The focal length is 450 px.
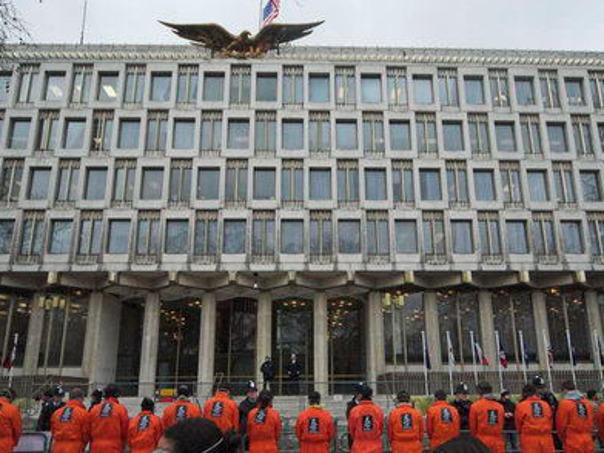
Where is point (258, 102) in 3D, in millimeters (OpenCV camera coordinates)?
(-2840, -8062, 30331)

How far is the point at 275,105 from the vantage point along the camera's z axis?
30146mm

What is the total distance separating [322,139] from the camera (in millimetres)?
29754

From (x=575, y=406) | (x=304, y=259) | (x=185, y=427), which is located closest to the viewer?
(x=185, y=427)

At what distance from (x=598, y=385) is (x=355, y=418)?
77.8 feet

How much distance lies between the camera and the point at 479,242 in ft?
90.3

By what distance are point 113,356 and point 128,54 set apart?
1983 cm

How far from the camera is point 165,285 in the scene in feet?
89.6

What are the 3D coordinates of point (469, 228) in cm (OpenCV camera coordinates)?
(1056, 17, 2812)

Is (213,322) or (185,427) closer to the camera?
(185,427)

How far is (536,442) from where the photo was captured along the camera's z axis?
288 inches

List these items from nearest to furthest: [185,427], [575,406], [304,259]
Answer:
[185,427] < [575,406] < [304,259]

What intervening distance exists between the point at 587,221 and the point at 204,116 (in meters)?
25.6

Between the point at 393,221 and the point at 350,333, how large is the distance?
8018 millimetres

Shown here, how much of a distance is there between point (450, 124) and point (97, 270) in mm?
24167

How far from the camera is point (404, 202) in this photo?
28455 mm

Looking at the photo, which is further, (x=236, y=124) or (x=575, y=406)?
(x=236, y=124)

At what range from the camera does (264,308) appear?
91.1 feet

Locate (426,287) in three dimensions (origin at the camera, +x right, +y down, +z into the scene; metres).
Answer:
(7.87, 3.87, 28.06)

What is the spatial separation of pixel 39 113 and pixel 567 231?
34.6m

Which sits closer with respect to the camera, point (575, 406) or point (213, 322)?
point (575, 406)

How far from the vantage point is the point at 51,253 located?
27.2m

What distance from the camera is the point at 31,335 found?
2727cm
